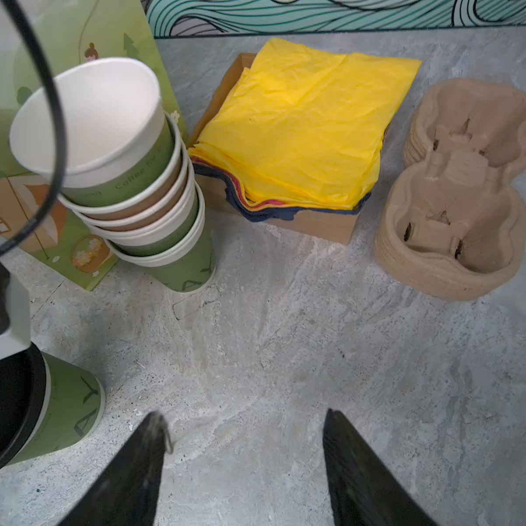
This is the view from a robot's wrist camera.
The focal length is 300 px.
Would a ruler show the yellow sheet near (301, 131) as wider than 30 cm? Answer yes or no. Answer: no
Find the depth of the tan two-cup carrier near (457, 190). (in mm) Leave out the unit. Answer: 274
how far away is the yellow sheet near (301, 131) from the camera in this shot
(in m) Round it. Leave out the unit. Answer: 0.36
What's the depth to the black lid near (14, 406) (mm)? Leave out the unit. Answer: 196
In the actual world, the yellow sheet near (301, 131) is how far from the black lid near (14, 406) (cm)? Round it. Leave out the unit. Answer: 36
